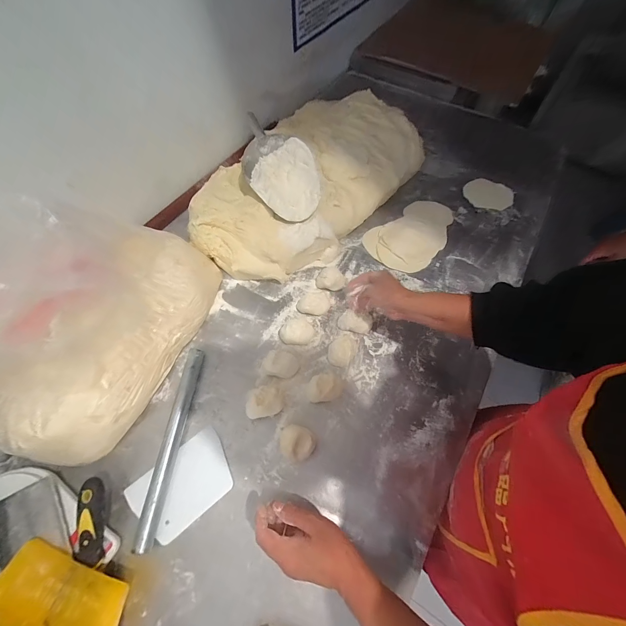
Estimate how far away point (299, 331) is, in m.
0.527
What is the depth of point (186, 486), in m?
0.435
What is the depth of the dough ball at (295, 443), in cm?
44.7
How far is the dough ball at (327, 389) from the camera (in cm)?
49.6
